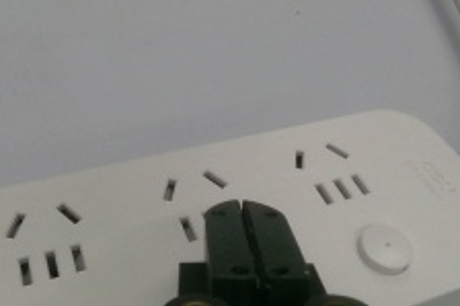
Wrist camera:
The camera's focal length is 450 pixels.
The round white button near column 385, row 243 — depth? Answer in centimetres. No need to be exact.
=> It's 12 centimetres away.
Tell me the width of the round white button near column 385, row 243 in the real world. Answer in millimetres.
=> Around 15 millimetres across.
